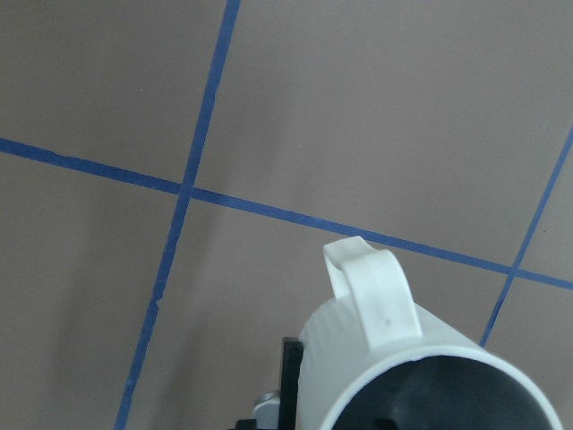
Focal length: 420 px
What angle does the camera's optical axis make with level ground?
66°
